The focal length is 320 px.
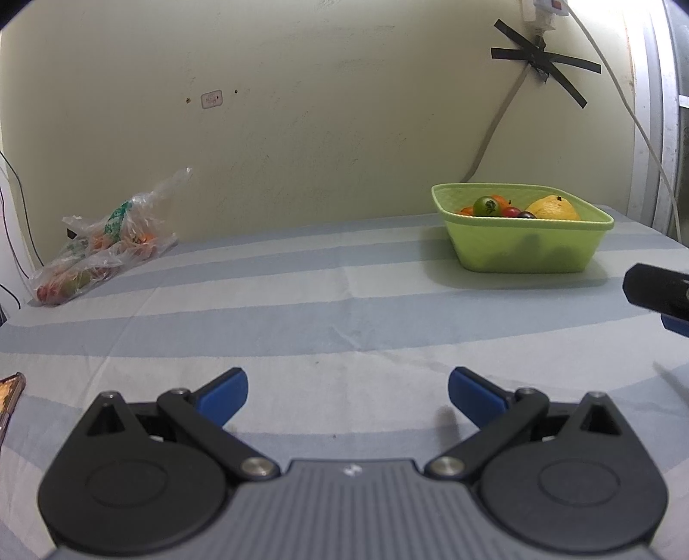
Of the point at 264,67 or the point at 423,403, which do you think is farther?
the point at 264,67

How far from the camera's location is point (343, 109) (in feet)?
1.295

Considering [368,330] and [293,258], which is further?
[293,258]

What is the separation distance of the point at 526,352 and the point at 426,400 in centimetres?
7.4

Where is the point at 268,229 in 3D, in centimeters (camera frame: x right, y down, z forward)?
(-12.7, -10.0, 47.5)

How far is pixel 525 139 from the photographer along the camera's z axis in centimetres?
41.2

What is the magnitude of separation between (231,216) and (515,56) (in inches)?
20.33

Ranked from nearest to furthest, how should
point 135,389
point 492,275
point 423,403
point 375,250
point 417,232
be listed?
point 423,403
point 135,389
point 492,275
point 375,250
point 417,232

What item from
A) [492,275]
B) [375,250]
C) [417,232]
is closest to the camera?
[492,275]

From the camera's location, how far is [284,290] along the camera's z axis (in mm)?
280

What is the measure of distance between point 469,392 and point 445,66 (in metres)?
0.449

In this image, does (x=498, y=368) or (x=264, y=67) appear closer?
(x=498, y=368)

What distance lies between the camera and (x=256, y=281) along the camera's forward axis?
1.000ft

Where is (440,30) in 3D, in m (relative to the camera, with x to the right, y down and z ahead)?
(0.128, -0.379, 0.329)

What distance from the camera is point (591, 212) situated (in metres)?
0.254

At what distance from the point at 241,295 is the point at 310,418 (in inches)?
6.29

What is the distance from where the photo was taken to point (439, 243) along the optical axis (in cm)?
34.0

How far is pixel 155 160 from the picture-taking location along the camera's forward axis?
408 mm

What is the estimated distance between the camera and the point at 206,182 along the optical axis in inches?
17.17

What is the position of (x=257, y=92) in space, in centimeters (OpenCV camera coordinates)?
(-13.3, -28.7, 37.4)

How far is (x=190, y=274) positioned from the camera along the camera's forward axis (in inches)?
13.60

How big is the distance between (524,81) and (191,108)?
1.672 feet

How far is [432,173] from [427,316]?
306 millimetres
